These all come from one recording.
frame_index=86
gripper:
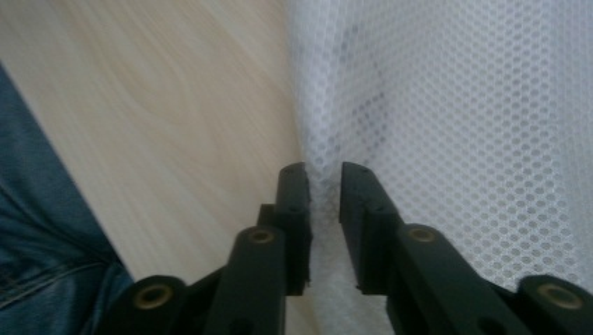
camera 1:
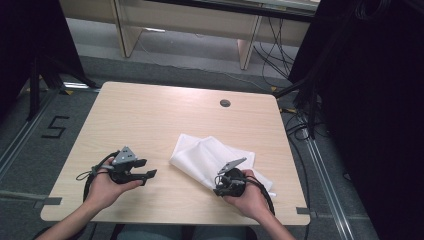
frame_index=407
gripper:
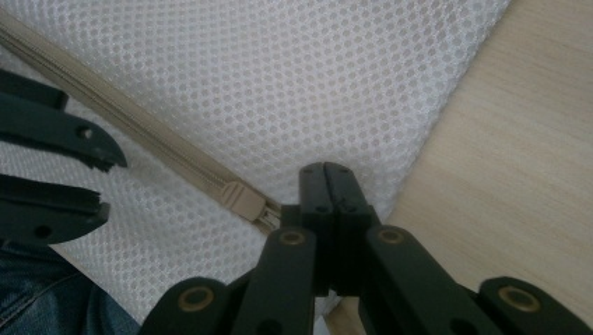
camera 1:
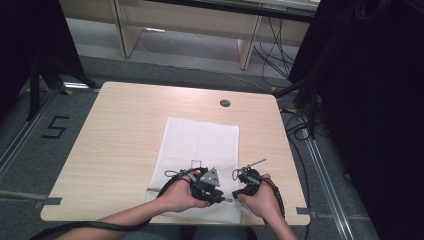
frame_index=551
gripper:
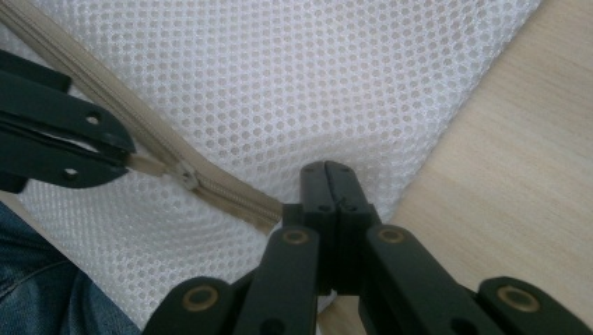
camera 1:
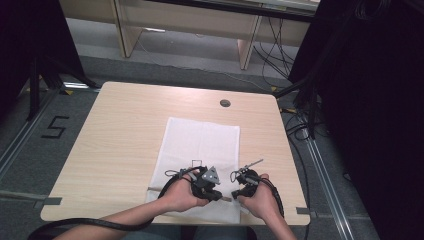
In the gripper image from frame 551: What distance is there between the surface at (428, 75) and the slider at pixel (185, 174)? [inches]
3.8
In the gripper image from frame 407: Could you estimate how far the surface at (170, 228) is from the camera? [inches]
4.9
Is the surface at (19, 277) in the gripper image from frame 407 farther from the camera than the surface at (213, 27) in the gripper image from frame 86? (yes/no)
yes
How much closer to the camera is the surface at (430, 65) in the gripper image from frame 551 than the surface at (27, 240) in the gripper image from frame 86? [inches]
4.2
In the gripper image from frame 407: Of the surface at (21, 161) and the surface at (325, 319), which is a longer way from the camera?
surface at (21, 161)
